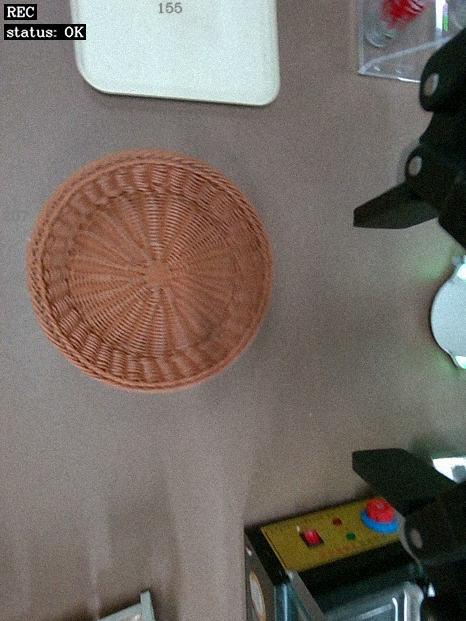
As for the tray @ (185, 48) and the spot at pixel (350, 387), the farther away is the spot at pixel (350, 387).
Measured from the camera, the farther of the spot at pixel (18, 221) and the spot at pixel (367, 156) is the spot at pixel (367, 156).
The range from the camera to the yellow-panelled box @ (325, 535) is 0.555 metres.
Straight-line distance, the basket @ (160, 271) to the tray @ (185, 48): 0.298 metres.
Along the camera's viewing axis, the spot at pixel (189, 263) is 0.512 metres out.
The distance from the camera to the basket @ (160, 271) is 0.501 metres.
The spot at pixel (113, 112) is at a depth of 0.475 metres.
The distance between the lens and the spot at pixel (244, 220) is 0.499 metres.
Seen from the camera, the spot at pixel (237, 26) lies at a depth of 0.516 metres.
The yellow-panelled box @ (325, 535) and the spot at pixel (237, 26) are 0.738 metres apart.
